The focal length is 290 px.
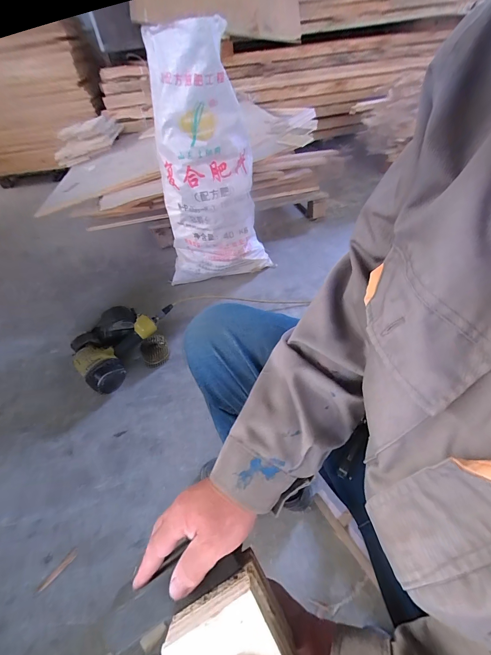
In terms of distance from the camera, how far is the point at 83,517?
2.350ft

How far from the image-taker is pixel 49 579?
0.64 metres

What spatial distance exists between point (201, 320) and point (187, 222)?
2.493 ft

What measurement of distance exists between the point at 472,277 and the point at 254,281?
1182mm

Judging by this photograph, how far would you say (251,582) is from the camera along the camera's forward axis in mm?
270

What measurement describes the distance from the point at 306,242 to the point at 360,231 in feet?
4.19

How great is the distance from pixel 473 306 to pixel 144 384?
0.95 meters

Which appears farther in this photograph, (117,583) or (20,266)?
(20,266)

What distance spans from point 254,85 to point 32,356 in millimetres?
2319

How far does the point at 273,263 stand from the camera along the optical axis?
53.99 inches

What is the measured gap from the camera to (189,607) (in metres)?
0.28

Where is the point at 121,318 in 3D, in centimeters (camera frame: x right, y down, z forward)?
(-45.0, -3.2, 104.3)

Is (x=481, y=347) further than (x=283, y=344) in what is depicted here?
No

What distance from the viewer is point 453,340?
18.8cm

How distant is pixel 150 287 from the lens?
4.452ft

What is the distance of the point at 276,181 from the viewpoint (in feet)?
4.71

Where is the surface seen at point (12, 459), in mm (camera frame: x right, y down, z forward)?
(-668, 380, 831)

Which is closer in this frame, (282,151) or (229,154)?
(229,154)

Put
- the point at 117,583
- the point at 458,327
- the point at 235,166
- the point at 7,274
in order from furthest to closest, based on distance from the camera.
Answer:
1. the point at 7,274
2. the point at 235,166
3. the point at 117,583
4. the point at 458,327

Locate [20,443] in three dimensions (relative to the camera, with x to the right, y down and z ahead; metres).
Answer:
(-0.669, 0.344, 0.861)

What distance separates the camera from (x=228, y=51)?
199.9cm

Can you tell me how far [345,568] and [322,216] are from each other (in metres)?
1.59

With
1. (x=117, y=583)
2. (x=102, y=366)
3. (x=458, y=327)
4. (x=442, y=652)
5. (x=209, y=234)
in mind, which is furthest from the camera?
(x=209, y=234)
